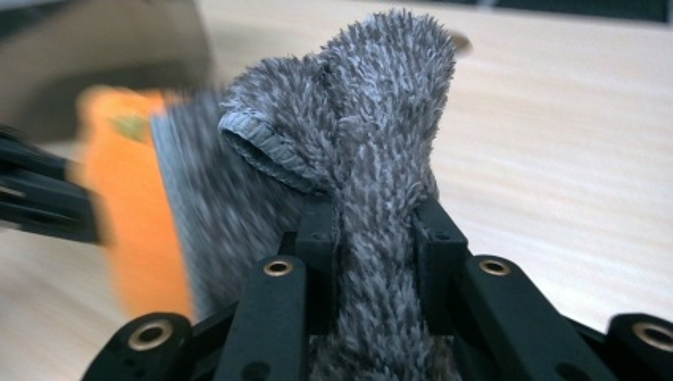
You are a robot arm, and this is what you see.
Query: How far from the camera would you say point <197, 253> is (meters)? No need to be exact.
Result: 0.09 meters
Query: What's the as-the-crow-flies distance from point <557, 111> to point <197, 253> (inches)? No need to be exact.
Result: 12 inches
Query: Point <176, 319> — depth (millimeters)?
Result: 63 millimeters
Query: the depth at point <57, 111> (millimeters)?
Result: 335 millimeters
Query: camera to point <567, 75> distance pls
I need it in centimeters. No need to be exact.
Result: 30 centimeters
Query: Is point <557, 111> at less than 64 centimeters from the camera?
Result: yes
